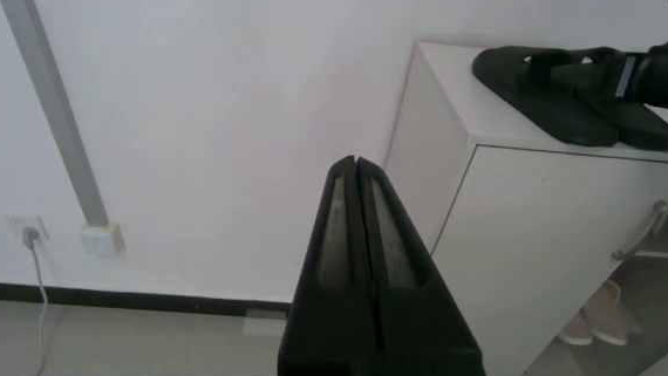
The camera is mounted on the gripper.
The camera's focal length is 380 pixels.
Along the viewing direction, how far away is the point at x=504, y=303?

Approximately 58 centimetres

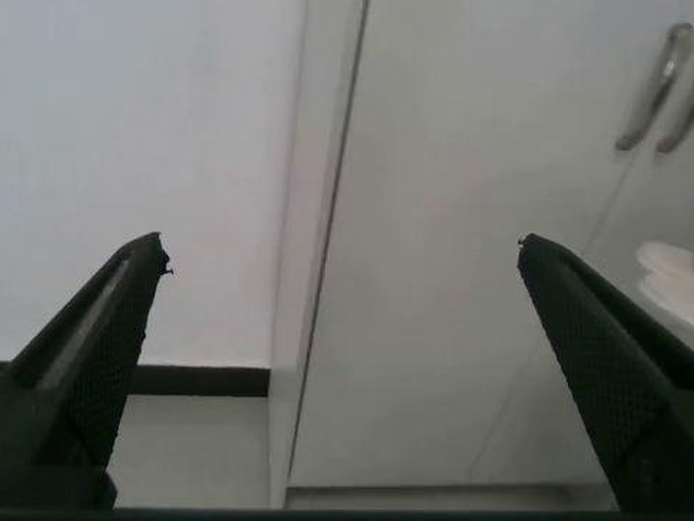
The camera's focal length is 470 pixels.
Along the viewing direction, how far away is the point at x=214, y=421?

Approximately 84 centimetres

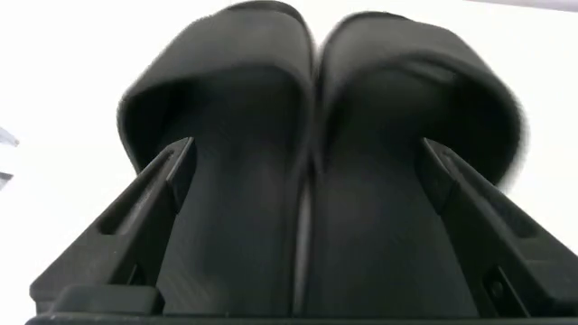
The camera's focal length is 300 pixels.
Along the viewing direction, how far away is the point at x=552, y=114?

Approximately 21 centimetres

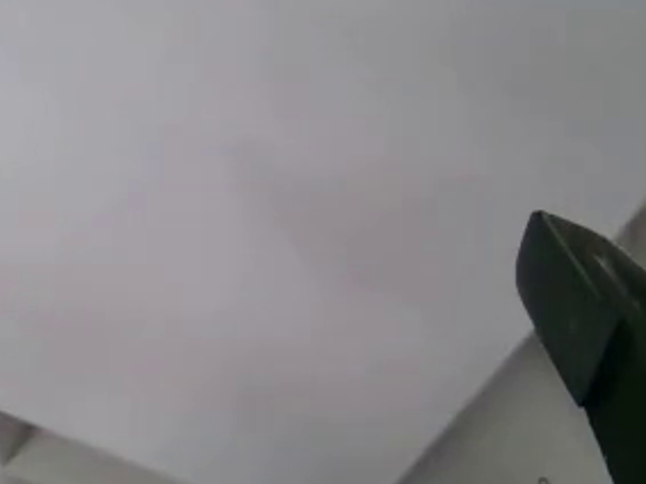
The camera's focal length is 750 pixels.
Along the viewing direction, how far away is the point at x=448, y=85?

Approximately 23 centimetres

